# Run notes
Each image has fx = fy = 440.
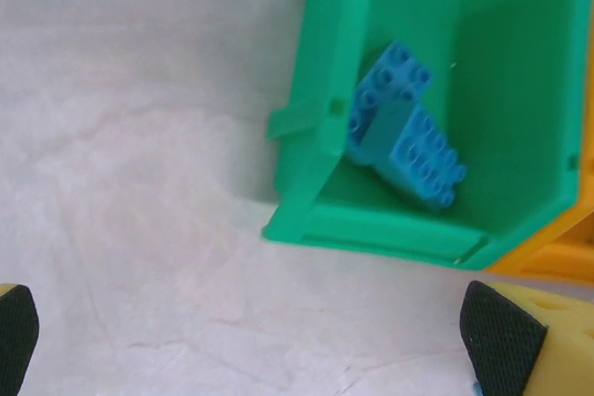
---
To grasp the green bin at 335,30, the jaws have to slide right.
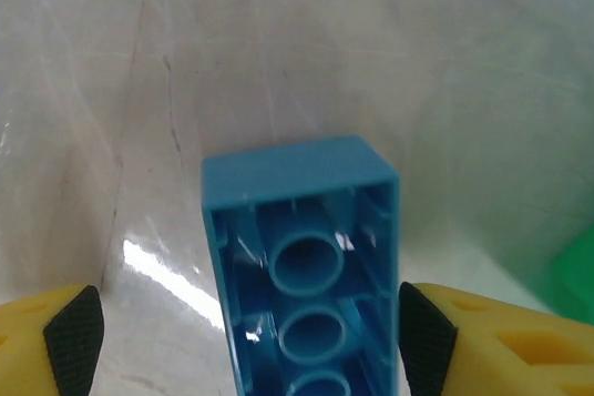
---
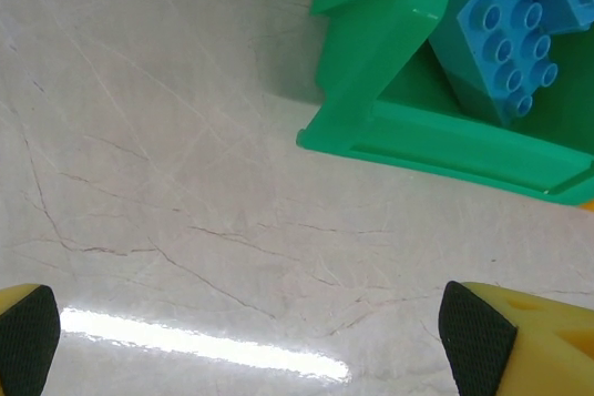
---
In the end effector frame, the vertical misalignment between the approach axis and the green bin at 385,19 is 2.0 inches up.
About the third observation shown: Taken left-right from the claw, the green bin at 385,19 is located 1.4 inches to the right.
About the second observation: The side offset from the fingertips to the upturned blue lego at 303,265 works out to 0.4 inches to the right.
